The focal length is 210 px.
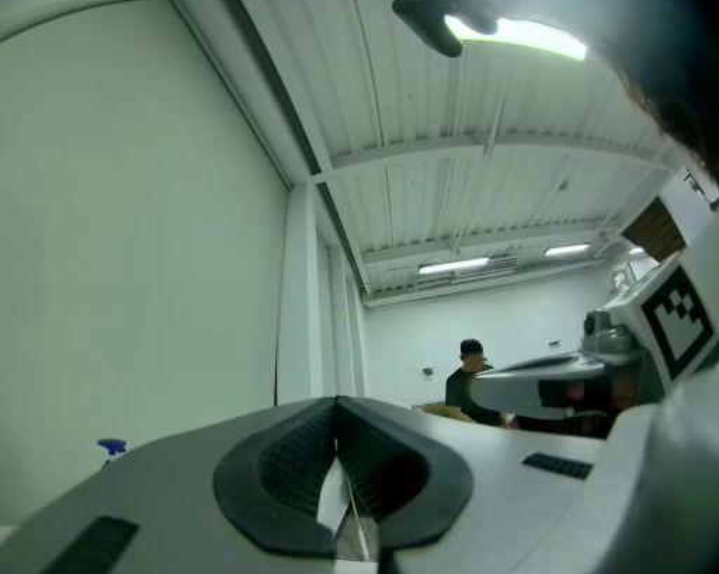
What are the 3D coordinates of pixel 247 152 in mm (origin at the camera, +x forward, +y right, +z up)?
(991, -608, 777)

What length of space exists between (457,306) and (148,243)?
4390 millimetres

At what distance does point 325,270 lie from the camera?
2.13 metres

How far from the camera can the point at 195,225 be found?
23.59 inches

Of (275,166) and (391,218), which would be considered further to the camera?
(391,218)

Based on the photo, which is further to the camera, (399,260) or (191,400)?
(399,260)

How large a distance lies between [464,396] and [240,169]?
2103 mm

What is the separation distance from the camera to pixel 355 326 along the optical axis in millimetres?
2804

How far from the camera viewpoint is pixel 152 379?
0.36 m

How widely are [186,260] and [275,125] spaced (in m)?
1.11

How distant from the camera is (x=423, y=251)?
303.7cm

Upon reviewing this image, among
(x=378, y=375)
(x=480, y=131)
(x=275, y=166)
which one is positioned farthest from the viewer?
(x=378, y=375)

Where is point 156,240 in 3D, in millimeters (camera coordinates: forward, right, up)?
(436, -565, 142)

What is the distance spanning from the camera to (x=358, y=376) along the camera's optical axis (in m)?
2.53

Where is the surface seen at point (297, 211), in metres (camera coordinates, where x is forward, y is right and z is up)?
(1.455, -0.444, 0.558)

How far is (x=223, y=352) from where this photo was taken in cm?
65.8

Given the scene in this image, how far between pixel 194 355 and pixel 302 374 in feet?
1.94

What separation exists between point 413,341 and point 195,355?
12.417 feet

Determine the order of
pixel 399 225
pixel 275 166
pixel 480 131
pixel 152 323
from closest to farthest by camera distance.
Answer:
1. pixel 152 323
2. pixel 275 166
3. pixel 480 131
4. pixel 399 225

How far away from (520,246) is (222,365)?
451.3cm

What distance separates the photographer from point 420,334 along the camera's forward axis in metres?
3.92

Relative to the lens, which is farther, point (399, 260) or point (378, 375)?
point (378, 375)

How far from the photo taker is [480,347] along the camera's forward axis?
1.46 m
